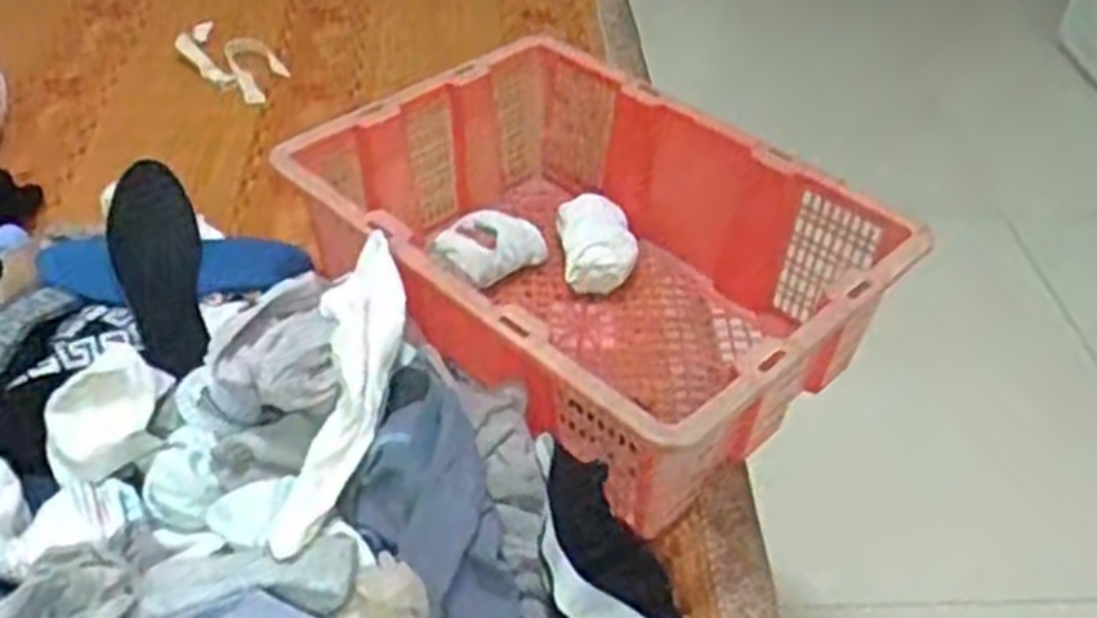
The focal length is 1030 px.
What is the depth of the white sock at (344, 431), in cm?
72.9
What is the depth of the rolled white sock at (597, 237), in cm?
103.8
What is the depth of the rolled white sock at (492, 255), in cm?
101.3
